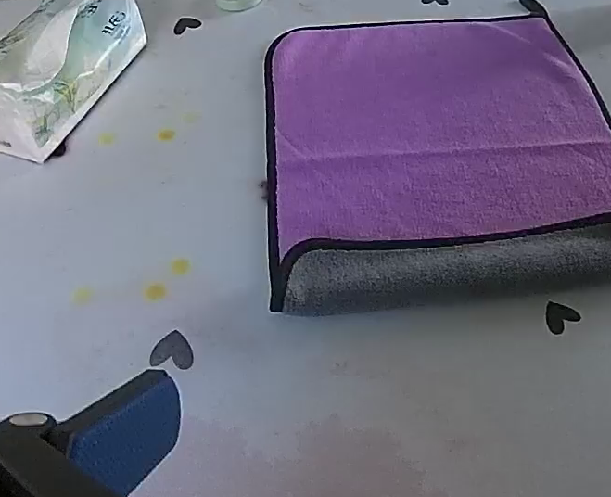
In this picture, how far from the camera is the surface at (17, 384), in centimetres? Answer: about 42 cm
how much further back is the surface at (122, 204) compared to the surface at (223, 394)
Give it in centimetres. Answer: about 10 cm
Give me the range from the camera to the surface at (185, 423). Give it in centimetres. Answer: about 40 cm
